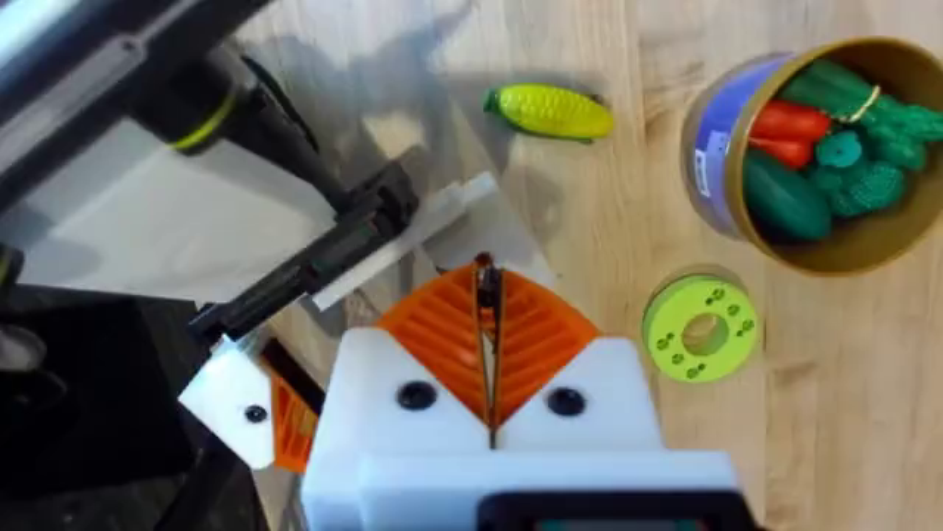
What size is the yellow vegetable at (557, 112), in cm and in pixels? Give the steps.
Real span ≈ 8.8 cm
Edges: (487, 98), (612, 123)
Span in the image = √((612 - 487)² + (123 - 98)²) = 127 px
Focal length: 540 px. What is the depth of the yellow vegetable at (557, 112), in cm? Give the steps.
Distance = focal length · real span / span in the image = 540 · 8.8 / 127 = 37.4 cm
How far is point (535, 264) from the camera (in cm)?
23.2
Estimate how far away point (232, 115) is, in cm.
10.6
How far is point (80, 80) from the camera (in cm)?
8.5
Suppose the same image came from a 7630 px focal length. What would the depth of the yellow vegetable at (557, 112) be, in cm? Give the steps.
Distance = focal length · real span / span in the image = 7630 · 8.8 / 127 = 528.7 cm
